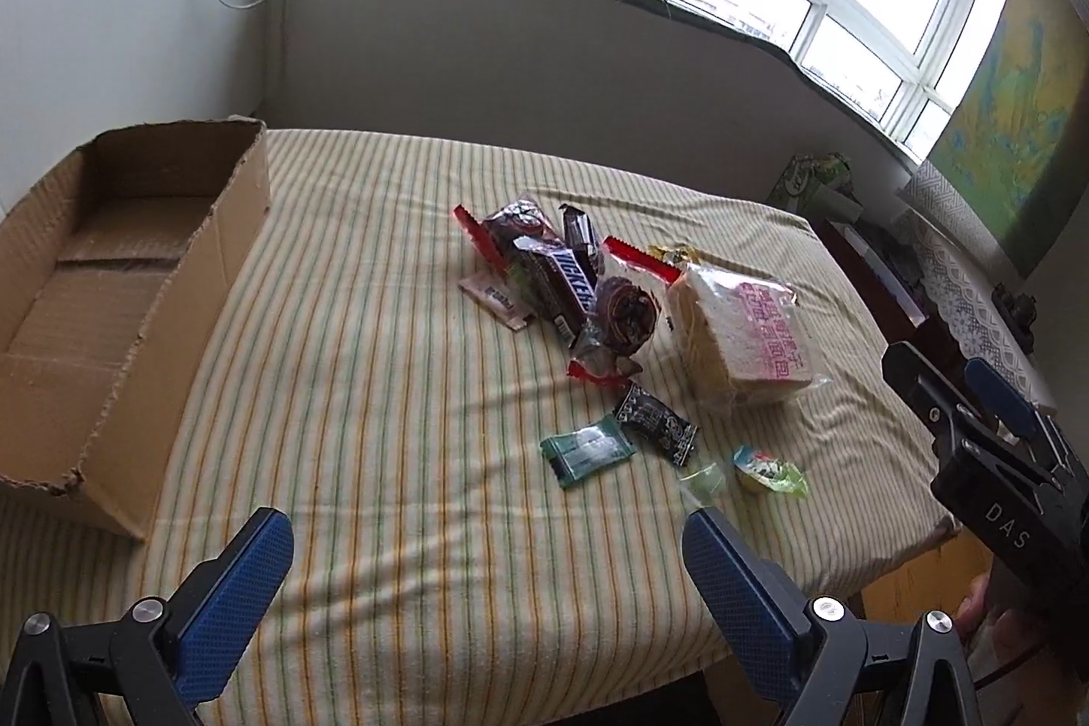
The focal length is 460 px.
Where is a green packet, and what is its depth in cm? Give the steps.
Location: (595, 448)
Edge pixels: (578, 430), (598, 470)
Size in the image = sqrt((598 - 578)^2 + (470 - 430)^2) = 45 px
Physical size: about 2.2 cm
Distance = focal length * physical size / size in the image = 460 * 2.2 / 45 = 22.5 cm
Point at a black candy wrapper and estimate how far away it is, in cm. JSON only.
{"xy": [641, 410], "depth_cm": 23.7}
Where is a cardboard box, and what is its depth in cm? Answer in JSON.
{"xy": [102, 329], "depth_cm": 19.5}
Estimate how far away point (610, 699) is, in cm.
17.6
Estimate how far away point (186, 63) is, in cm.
36.9
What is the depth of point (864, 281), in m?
0.69
